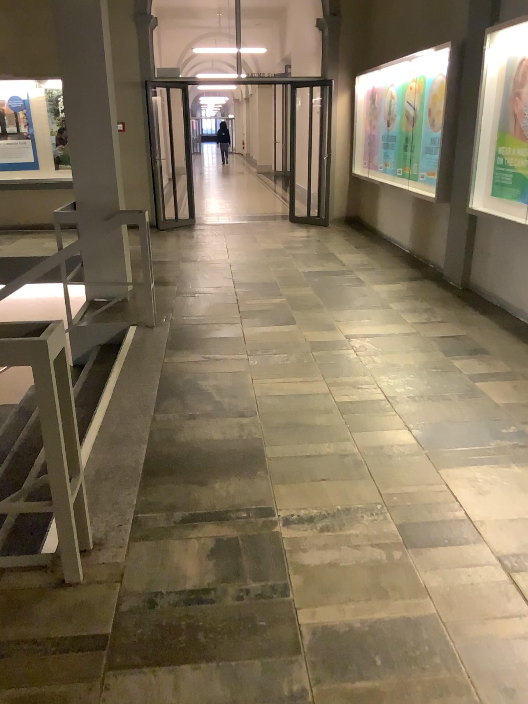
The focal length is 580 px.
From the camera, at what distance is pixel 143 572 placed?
2070 mm

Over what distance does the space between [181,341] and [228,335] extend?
354 mm

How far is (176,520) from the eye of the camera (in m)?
2.35

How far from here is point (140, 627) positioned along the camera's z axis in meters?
1.84

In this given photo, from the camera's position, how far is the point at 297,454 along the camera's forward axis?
283 centimetres

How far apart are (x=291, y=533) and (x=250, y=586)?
0.31 m

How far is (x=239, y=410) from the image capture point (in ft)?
10.7

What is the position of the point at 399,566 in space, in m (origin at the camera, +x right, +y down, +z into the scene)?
(0.48, 0.79, 2.09)

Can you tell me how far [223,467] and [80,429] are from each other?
34.1 inches

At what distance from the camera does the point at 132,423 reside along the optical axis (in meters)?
3.14

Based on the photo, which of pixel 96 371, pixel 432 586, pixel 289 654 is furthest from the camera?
pixel 96 371

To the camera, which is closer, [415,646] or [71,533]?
[415,646]

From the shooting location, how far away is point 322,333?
14.5ft

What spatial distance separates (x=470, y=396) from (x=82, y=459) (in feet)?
7.14

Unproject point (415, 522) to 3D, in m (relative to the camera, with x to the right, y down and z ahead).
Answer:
(0.60, 0.71, 2.32)

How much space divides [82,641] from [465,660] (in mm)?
1144

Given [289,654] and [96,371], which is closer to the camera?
[289,654]

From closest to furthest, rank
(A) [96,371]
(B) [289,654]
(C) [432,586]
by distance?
1. (B) [289,654]
2. (C) [432,586]
3. (A) [96,371]

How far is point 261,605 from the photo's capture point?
1926 mm

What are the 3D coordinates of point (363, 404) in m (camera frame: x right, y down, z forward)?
(0.57, 0.34, 3.31)

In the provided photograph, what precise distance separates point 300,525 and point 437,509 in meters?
0.58

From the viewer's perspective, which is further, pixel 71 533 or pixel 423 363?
pixel 423 363

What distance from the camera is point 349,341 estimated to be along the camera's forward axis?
426cm
